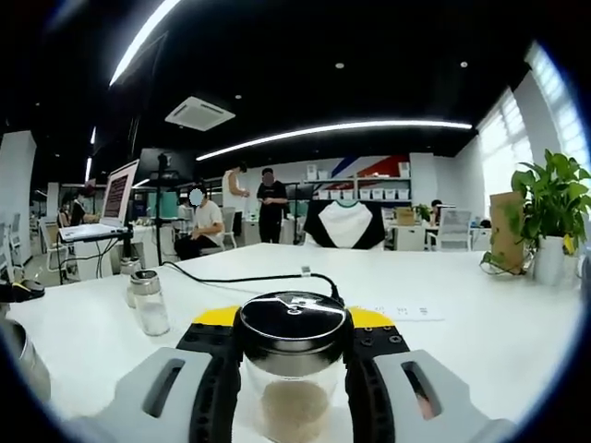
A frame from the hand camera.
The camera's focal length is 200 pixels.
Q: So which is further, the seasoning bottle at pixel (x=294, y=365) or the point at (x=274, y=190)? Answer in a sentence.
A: The point at (x=274, y=190) is deeper.
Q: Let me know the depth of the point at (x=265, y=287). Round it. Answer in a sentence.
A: The camera is 0.42 m from the point at (x=265, y=287).
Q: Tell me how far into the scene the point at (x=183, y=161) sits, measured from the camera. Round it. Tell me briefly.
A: Maybe 1.73 m.
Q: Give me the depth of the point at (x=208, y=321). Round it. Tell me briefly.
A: About 0.08 m from the camera.
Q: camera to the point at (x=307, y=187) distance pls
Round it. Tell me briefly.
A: 3.74 m or so.
